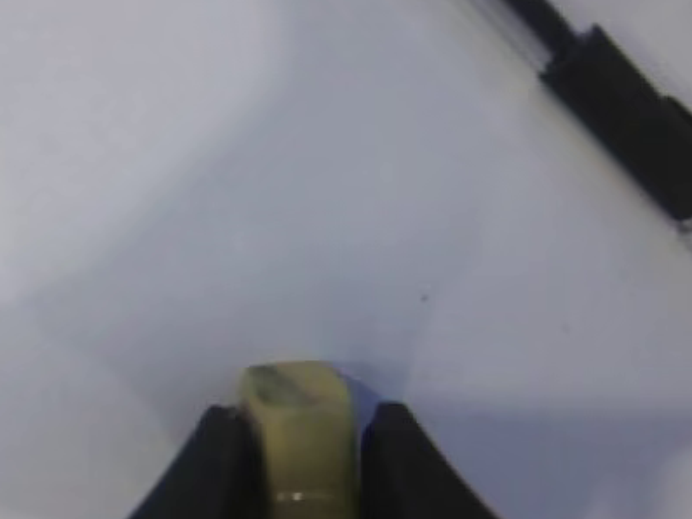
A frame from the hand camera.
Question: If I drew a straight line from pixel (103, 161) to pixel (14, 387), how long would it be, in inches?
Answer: 1.3 in.

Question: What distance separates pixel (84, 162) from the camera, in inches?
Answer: 4.5 in.

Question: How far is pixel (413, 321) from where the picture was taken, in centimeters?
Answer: 12.6 cm.

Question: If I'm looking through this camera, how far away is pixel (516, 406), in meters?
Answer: 0.131 m.

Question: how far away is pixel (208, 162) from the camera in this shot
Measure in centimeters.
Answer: 11.8 cm.

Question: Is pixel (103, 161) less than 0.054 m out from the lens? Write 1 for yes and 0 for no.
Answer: 0

